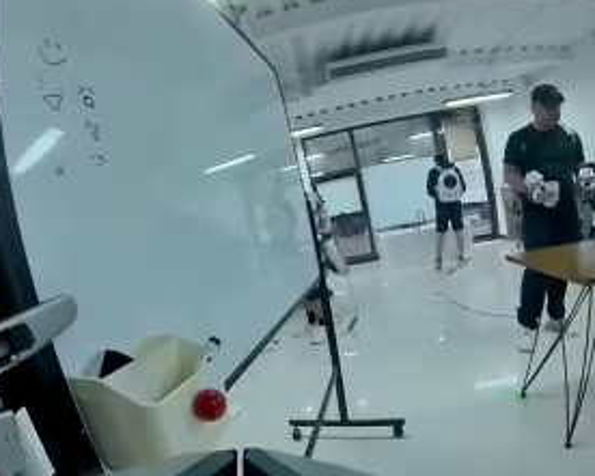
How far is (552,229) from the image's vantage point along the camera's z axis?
174.1cm

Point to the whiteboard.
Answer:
(132,117)

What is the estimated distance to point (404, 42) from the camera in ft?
10.820

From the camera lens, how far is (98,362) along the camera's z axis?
8.66 inches

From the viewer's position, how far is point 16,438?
0.137m

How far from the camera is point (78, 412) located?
0.189 m

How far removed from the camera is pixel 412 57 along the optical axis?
3.148 meters

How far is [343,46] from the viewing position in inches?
125.98
